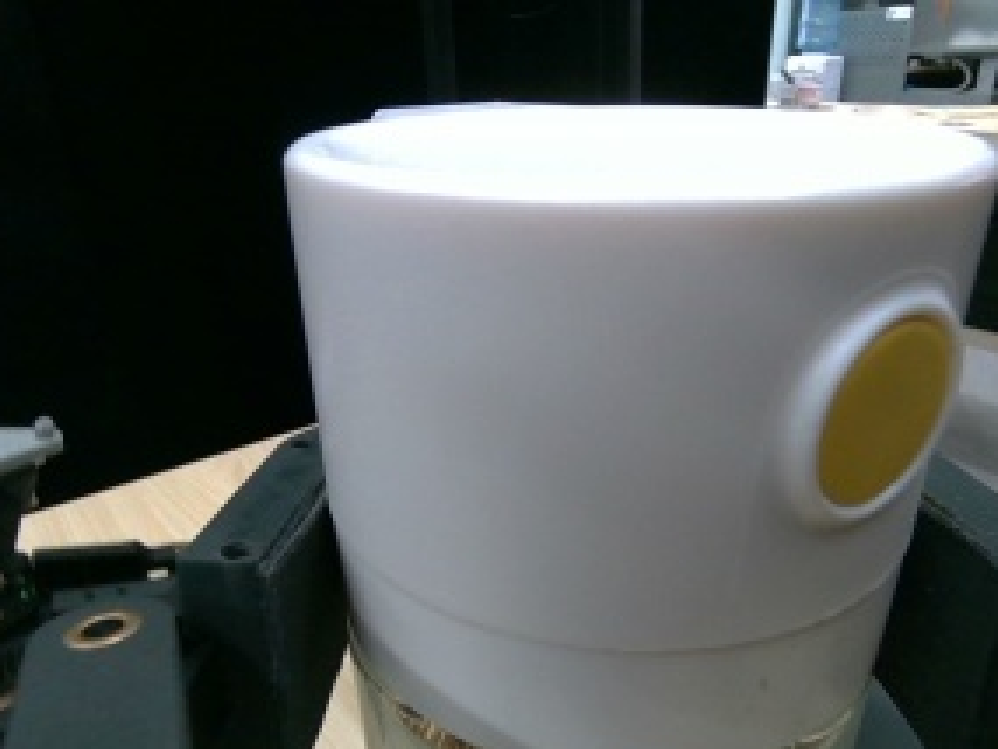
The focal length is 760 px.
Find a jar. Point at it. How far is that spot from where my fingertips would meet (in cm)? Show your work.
Where the fingertips would meet: pixel (584, 464), depth: about 11.2 cm
Jar: pixel (607, 351), depth: about 4.8 cm
Forward = object depth - fingertip depth = 4.8 - 11.2 = -6.4 cm
Right of the fingertips: about -0.4 cm
Down from the fingertips: about -1.1 cm
Total distance = sqrt(forward^2 + right^2 + down^2) = sqrt((-6.4)^2 + (-0.4)^2 + (-1.1)^2) = 6.5 cm
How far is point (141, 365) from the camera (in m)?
1.330
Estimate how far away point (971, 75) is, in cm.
467.9
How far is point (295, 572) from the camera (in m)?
0.073
